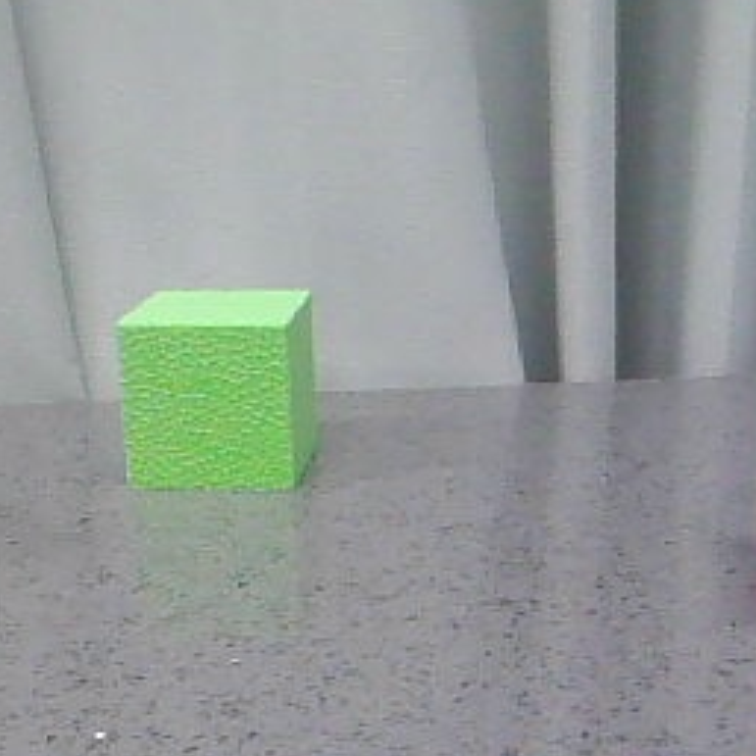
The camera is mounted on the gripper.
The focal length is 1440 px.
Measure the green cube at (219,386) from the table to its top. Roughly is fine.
6 cm
